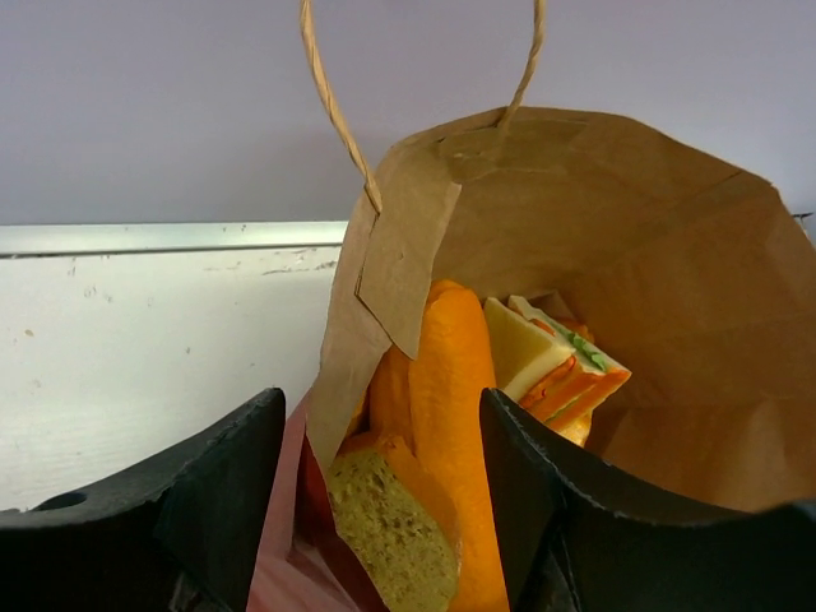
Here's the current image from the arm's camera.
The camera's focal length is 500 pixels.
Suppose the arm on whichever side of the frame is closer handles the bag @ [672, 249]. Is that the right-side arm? yes
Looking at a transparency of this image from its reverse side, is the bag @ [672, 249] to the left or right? left
